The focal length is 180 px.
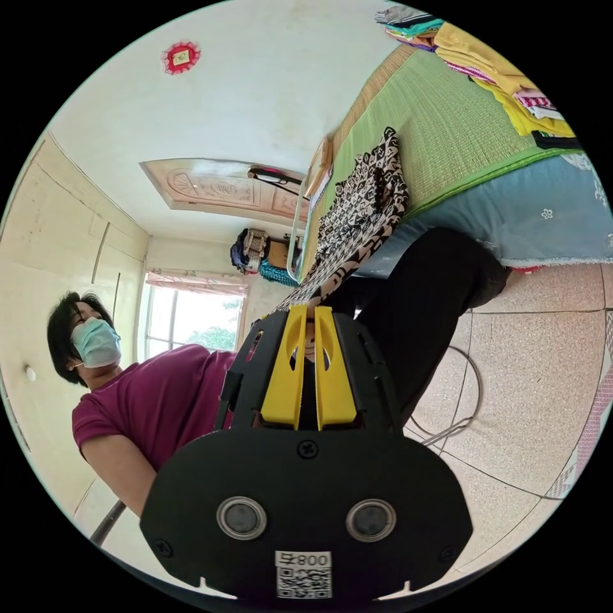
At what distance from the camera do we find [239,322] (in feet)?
9.499

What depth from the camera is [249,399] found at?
0.063 metres

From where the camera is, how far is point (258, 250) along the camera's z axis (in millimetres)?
2405

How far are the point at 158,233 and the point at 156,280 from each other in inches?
35.42

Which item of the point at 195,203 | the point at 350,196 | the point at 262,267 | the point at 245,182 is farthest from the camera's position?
the point at 262,267

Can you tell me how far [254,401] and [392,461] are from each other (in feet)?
0.174

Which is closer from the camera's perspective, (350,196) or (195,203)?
(350,196)

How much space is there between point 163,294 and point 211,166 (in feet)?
9.279

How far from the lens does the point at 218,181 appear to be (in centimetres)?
143.2

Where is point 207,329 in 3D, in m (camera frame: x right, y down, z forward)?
(-1.946, 0.337, 3.093)

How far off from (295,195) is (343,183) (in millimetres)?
1351

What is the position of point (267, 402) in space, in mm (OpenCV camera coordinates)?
(-16, 35, 64)

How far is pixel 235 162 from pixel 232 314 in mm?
2543

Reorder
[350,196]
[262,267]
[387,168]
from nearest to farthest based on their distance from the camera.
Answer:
1. [387,168]
2. [350,196]
3. [262,267]

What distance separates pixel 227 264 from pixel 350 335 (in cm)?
334.3

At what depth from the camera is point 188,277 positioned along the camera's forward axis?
2.728m

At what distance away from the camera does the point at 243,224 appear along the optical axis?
2.299 m

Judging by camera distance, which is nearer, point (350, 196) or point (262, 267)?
point (350, 196)

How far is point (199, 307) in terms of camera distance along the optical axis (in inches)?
120.47

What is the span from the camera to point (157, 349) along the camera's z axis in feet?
9.322

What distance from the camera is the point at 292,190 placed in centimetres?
146.6

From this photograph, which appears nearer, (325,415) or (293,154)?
(325,415)

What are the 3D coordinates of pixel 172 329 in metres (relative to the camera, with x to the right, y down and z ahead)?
(-2.734, 0.350, 2.935)
